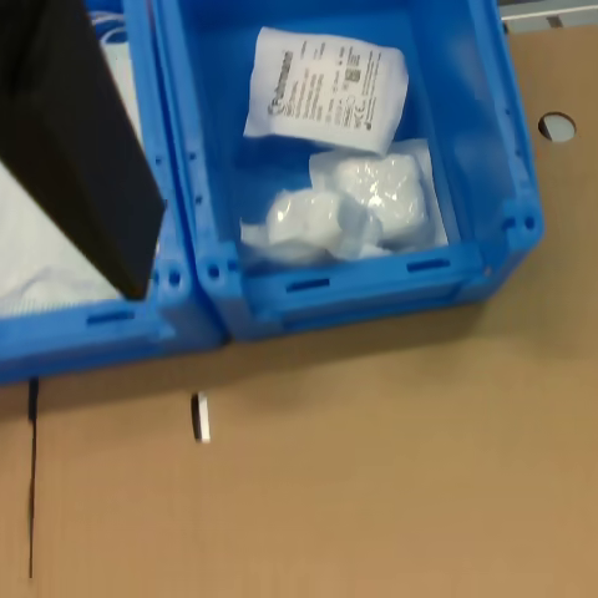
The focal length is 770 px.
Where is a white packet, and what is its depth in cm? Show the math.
Position in the image: (333, 90)
Endpoints: (250, 81), (403, 101)
Apparent size = √((403 − 250)² + (101 − 81)²) = 154 px
True size ≈ 8.5 cm
Distance from the camera = focal length × true size / apparent size = 770 × 8.5 / 154 = 42.5 cm
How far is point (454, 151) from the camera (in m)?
0.411
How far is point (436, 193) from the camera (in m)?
0.434
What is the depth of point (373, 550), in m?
0.368
